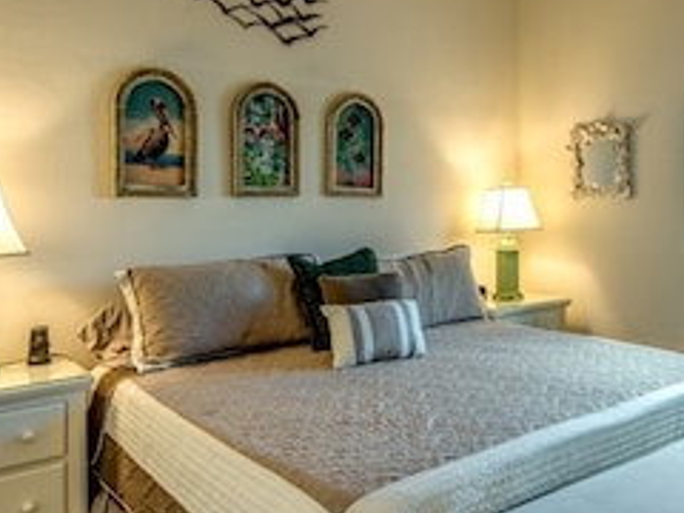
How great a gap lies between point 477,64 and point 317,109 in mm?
1131

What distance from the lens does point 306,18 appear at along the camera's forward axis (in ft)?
11.4

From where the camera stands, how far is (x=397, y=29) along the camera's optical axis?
3753mm

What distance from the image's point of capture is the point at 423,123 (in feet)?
12.8

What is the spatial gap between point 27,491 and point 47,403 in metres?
0.27

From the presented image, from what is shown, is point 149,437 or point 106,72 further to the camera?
point 106,72

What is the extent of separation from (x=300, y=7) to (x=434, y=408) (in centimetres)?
220

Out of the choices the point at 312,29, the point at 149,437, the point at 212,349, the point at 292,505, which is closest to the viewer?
the point at 292,505

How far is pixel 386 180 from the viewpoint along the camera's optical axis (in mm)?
3771

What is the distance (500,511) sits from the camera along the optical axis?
5.24ft

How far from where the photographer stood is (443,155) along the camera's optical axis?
3.97m

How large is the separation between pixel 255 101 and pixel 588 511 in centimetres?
239

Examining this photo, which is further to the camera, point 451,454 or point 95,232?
point 95,232

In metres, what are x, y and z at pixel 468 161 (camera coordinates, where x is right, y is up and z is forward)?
(0.78, 0.57, 4.08)

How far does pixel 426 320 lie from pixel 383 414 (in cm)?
124

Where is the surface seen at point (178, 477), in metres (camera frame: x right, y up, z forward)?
(-0.42, -0.59, 2.09)

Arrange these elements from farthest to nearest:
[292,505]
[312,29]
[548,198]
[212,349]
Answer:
1. [548,198]
2. [312,29]
3. [212,349]
4. [292,505]

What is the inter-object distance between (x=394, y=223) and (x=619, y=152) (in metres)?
1.27

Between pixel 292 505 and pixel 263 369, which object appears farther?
pixel 263 369

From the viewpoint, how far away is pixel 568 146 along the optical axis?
12.9ft

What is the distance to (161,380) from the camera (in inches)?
101

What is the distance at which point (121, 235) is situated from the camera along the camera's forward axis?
311cm

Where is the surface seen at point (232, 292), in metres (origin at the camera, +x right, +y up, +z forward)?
(-0.39, -0.12, 2.89)
